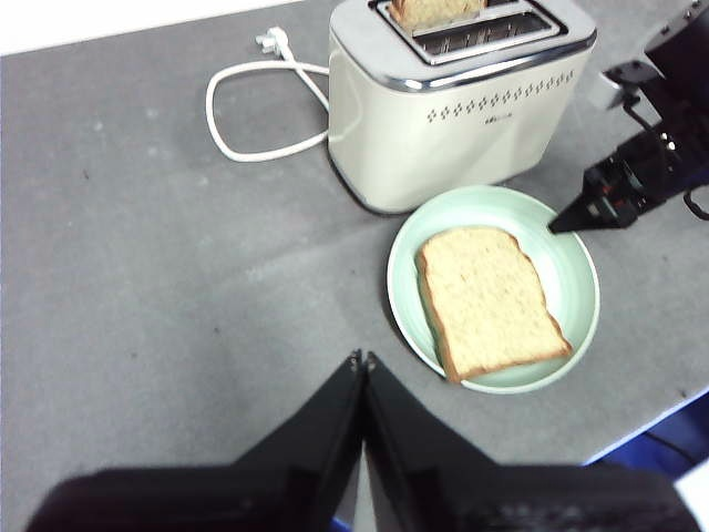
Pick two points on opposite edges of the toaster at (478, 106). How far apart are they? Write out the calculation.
Actual size ≈ 24.6 cm
Endpoints: (329, 106), (566, 106)
Apparent size = 566 - 329 = 237 px
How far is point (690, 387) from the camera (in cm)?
47.2
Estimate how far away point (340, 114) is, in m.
0.521
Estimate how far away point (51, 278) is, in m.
0.496
